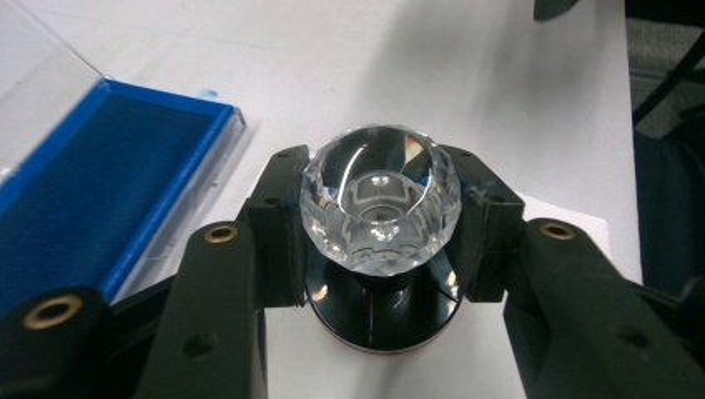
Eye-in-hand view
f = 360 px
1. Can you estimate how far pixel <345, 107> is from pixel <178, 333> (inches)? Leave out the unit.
6.5
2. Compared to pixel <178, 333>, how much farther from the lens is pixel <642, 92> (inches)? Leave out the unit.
38.8
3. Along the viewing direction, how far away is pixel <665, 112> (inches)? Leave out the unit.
40.1
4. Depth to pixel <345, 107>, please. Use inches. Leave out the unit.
7.9
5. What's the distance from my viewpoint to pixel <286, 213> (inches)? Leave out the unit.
3.1
